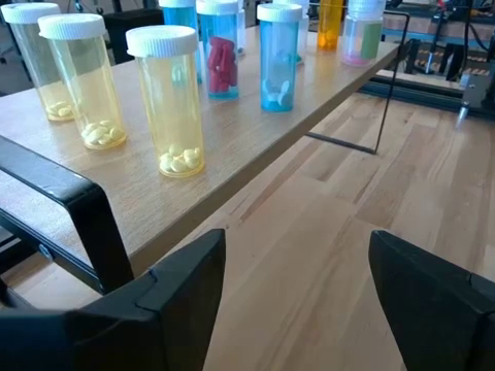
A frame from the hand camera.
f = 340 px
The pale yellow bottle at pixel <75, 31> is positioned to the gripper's left.
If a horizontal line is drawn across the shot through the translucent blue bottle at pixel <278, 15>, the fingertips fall below it.
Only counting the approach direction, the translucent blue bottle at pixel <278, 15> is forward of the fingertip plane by 12 centimeters.
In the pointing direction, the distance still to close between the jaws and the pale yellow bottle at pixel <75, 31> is 6 centimeters.
